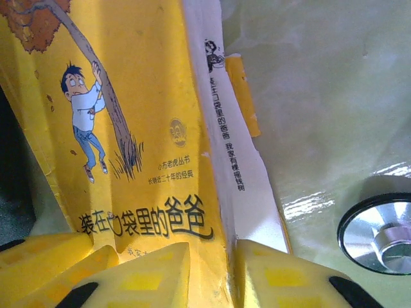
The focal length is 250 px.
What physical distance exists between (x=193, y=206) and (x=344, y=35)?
88 millimetres

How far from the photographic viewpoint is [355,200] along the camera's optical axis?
0.114m

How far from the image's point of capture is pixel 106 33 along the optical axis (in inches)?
4.05

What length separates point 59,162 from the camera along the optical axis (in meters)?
0.146

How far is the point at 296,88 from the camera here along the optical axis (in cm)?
10.7

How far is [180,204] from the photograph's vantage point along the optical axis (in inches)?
3.96

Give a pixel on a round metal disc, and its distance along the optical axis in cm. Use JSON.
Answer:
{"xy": [378, 234], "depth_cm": 11.0}

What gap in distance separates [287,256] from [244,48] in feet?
0.276

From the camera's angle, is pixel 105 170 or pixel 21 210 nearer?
pixel 105 170

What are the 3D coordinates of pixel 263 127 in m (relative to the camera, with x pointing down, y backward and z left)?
(-0.012, -0.117, -0.026)

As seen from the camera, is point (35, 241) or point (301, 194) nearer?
point (301, 194)

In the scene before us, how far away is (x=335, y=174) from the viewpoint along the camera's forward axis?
0.113 meters

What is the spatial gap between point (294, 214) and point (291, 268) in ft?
0.195

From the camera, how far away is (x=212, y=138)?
3.47 inches

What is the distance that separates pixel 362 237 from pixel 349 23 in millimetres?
91

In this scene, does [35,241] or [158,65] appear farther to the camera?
[35,241]

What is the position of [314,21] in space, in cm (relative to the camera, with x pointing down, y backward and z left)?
(-5.3, -9.7, -4.2)

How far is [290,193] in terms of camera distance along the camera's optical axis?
0.402 feet
